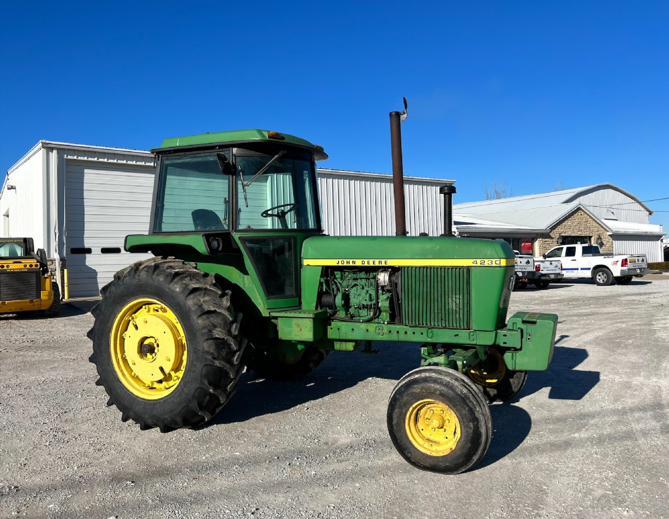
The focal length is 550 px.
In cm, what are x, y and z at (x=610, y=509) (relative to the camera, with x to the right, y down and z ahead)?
(158, 143, 315)

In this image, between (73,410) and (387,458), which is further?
(73,410)

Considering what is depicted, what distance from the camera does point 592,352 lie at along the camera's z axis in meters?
7.65

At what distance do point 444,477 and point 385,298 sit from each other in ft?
4.73

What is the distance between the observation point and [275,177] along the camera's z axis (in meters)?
4.75

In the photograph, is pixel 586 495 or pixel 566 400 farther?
pixel 566 400

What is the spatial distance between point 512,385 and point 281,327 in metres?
2.23

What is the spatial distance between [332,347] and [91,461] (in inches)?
79.7

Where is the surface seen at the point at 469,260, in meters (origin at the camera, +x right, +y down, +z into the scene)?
(1.02, 0.01, 4.19)

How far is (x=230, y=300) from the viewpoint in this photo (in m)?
4.45

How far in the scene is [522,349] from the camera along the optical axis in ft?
13.7

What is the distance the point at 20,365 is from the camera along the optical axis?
22.9 ft

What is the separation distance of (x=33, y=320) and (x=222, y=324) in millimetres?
9087

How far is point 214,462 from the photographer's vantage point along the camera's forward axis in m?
3.87

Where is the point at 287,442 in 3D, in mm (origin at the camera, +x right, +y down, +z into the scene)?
(-363, 1418, 4273)

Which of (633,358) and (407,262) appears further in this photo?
(633,358)

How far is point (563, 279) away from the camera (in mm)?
22719

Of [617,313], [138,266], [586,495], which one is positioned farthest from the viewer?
[617,313]

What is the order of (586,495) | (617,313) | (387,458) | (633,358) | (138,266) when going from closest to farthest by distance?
(586,495) → (387,458) → (138,266) → (633,358) → (617,313)

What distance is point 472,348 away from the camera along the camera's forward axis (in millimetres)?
4430

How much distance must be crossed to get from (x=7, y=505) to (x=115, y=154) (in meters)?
14.2

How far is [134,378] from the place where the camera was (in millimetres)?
4621

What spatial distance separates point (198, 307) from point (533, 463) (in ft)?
8.75
